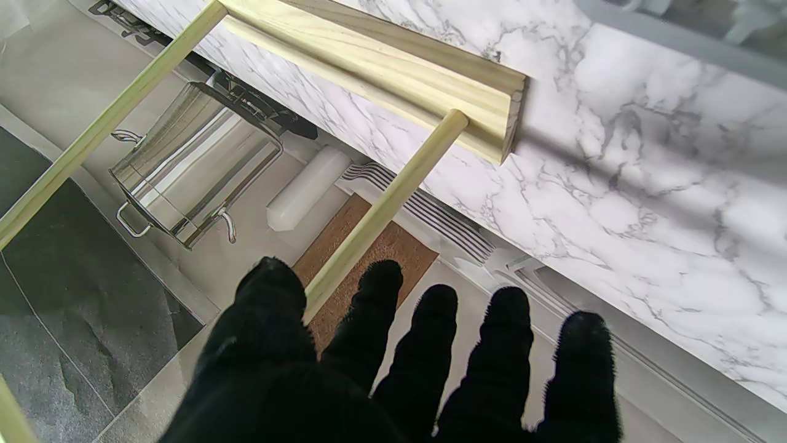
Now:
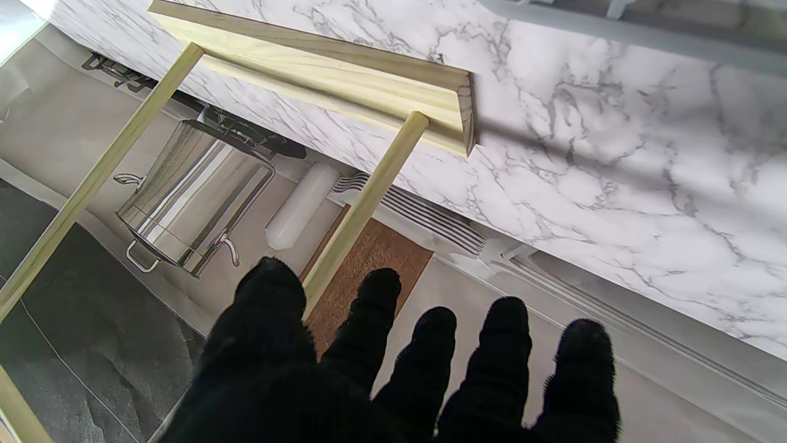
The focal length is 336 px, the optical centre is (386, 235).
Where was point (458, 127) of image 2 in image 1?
[500, 133]
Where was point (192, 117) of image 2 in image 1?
[201, 79]
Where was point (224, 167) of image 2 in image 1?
[230, 137]
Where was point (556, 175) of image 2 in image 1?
[591, 196]
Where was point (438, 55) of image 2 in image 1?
[495, 53]
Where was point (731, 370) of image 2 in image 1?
[718, 408]
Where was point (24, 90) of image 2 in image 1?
[24, 26]
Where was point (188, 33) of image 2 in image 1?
out of view
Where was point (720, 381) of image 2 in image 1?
[706, 418]
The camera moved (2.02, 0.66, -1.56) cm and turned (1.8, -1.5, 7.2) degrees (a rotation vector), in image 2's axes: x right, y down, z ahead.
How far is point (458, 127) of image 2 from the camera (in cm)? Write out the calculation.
In image 1: (500, 133)
Lens distortion: small
Without the rotation = (500, 133) rotated by (-1.8, 1.5, -7.2) degrees = (496, 130)
Shift in x = 496 - 458 = 38 px
Pixels from centre = 496 - 386 = 110 px
Depth = (focal length · move right - pixels from centre · move ahead) / shift = (336 · 2.02 - 110 · (-1.56)) / 38 = (678.72 - (-171.6)) / 38 = 850.32 / 38 = 22.4 cm
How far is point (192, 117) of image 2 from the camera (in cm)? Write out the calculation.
In image 1: (201, 79)
Lens distortion: small
Without the rotation = (201, 79) rotated by (-1.8, 1.5, -7.2) degrees = (198, 117)
Shift in x = 198 - 192 = 6 px, too small to triangulate
Depth ≈ 68.3 cm
